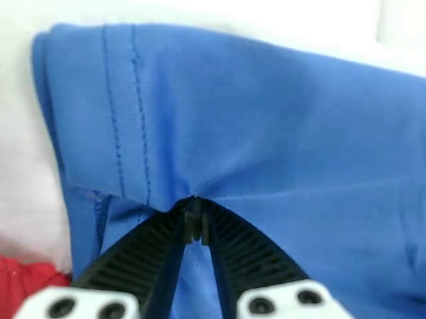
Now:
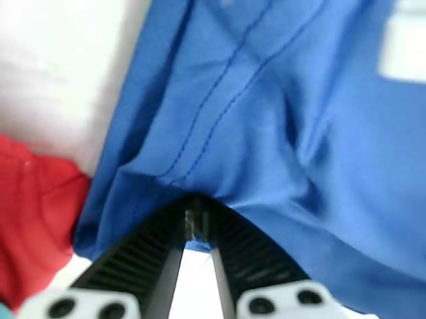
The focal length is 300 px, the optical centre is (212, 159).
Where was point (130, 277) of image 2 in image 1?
on the gripper
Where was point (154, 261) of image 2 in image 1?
on the gripper
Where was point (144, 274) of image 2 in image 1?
on the gripper
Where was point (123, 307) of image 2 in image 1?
on the gripper
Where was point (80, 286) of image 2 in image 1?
on the gripper
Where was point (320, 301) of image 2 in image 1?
on the gripper
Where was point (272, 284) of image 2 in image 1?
on the gripper
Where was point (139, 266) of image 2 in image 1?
on the gripper
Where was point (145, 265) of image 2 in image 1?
on the gripper
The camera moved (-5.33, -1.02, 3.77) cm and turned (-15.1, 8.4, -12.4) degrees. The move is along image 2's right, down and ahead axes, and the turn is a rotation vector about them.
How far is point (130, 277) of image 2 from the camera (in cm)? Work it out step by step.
Match in image 1: it moves with the camera, so can't triangulate
Estimated depth ~ 8.4 cm
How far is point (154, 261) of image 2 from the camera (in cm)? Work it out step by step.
Match in image 1: it moves with the camera, so can't triangulate
Estimated depth ~ 9.0 cm
